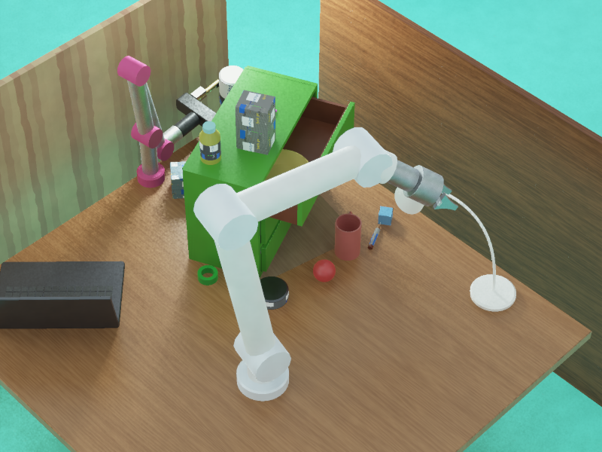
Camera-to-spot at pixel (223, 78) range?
13.1 feet.
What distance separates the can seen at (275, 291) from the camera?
11.8 feet.
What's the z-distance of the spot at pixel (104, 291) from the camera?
11.9 feet.
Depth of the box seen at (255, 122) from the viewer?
11.3 feet.
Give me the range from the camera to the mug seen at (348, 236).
11.9 feet.
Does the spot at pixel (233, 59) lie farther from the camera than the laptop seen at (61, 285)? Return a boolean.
True
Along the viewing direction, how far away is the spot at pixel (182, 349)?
11.5 feet.
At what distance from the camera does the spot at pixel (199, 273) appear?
12.0 feet.
